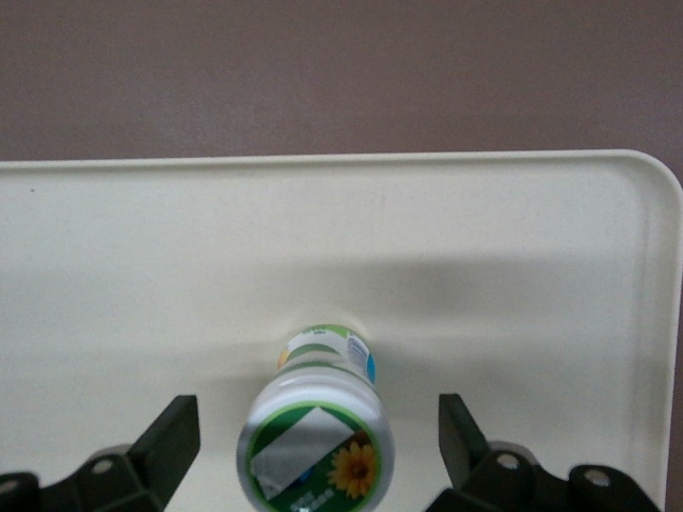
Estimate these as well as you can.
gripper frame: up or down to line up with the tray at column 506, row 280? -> up
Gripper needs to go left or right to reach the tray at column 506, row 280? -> right
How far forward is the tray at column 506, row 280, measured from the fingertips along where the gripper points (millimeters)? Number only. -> 67
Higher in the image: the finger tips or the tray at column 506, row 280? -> the tray at column 506, row 280
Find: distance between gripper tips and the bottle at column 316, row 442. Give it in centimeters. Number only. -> 1.9
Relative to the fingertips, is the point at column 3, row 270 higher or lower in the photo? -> higher
